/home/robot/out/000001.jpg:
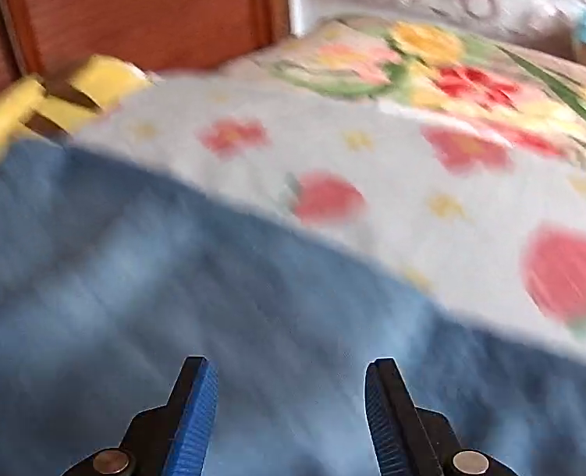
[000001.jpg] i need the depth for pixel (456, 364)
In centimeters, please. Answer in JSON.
{"estimate_cm": 20.2}
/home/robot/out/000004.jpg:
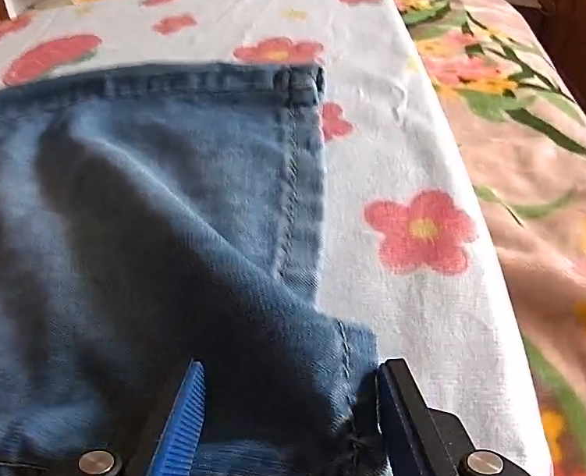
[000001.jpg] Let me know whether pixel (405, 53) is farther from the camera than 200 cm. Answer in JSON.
{"estimate": false}
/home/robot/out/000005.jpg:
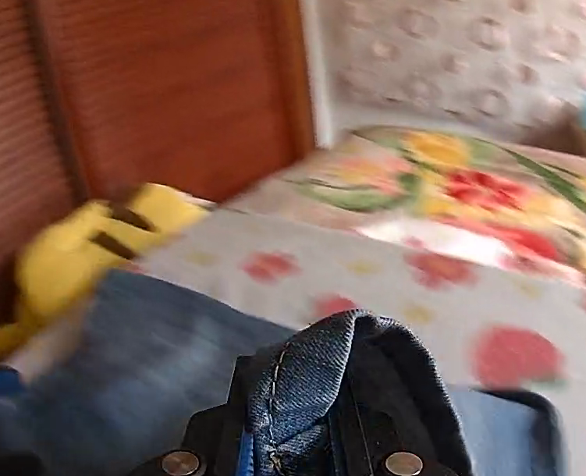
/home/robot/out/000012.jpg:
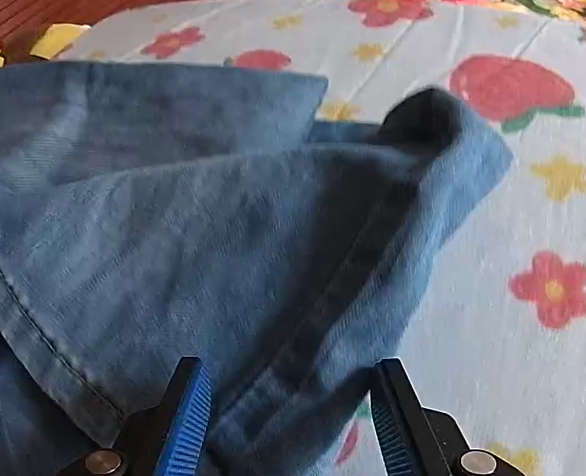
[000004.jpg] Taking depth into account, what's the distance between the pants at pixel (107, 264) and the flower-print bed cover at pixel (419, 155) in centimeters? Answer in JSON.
{"estimate_cm": 14.3}
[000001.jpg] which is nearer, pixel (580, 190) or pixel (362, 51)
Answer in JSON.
{"estimate": "pixel (580, 190)"}
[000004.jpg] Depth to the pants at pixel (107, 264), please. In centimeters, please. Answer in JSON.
{"estimate_cm": 16.5}
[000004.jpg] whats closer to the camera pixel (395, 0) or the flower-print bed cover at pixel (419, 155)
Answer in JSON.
{"estimate": "flower-print bed cover at pixel (419, 155)"}
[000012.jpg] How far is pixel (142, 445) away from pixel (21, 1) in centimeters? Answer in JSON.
{"estimate_cm": 94.6}
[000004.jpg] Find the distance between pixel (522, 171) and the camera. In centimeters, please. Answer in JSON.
{"estimate_cm": 59.2}
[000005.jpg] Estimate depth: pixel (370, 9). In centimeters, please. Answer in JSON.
{"estimate_cm": 209.9}
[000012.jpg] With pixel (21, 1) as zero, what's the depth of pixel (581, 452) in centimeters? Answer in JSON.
{"estimate_cm": -60.4}
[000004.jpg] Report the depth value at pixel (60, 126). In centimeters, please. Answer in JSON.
{"estimate_cm": 22.7}
